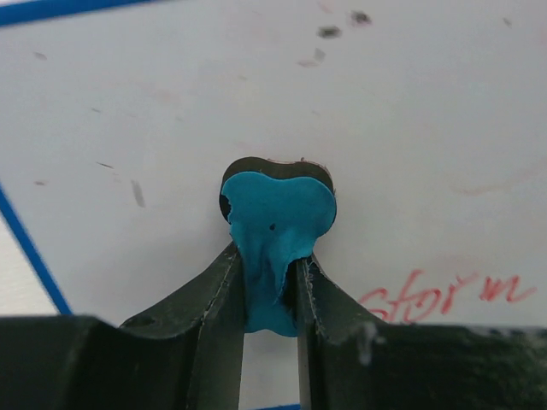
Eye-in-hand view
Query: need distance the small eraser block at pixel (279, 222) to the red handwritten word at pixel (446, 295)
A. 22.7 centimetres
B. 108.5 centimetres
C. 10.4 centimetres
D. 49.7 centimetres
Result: C. 10.4 centimetres
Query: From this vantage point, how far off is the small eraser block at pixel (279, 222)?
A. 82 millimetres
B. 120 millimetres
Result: B. 120 millimetres
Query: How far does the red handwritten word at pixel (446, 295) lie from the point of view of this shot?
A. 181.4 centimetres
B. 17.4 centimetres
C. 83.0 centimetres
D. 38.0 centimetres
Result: B. 17.4 centimetres
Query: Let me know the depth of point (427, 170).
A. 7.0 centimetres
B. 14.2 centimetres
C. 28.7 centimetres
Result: B. 14.2 centimetres
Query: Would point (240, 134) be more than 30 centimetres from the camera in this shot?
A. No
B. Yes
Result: A. No
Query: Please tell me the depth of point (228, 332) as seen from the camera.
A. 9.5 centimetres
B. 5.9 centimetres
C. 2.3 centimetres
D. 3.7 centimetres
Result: A. 9.5 centimetres
